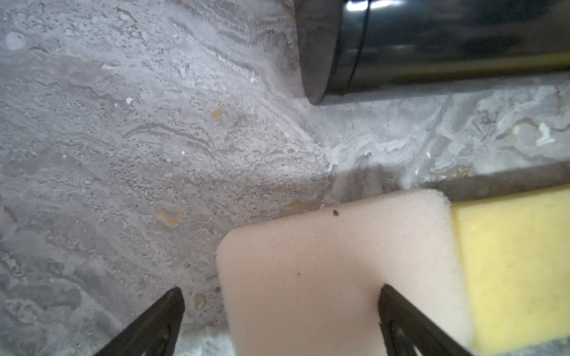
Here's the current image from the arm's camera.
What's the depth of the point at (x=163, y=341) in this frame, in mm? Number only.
81
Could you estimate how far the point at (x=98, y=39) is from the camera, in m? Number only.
0.112
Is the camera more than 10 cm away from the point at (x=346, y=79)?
No
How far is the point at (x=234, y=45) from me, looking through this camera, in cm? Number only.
11.5
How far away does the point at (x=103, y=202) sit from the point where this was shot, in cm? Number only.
11.0
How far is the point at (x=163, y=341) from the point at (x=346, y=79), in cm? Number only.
12.0
